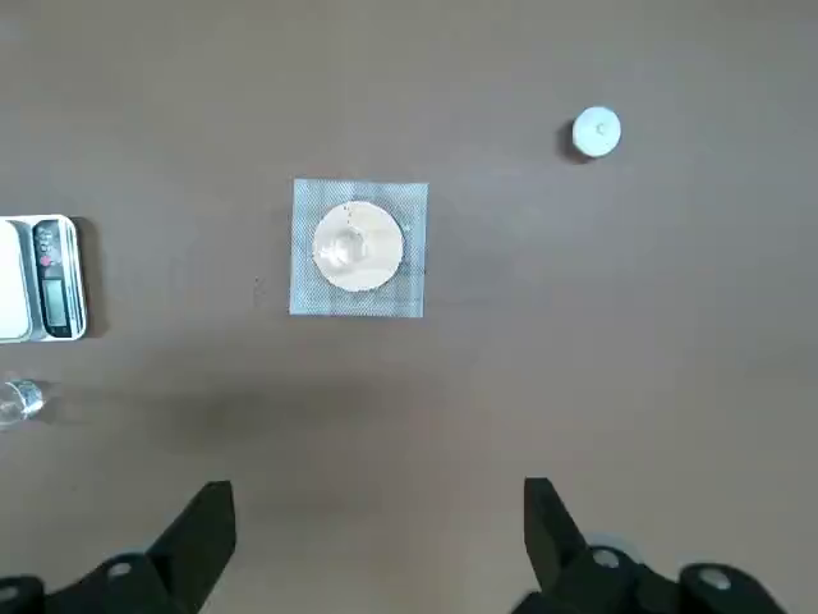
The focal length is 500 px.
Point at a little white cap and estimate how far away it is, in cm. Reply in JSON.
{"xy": [597, 128], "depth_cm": 53.3}
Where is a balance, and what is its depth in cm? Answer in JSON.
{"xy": [41, 275], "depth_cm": 57.8}
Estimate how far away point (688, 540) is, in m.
0.614
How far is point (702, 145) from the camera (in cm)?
56.4
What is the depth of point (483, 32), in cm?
55.8
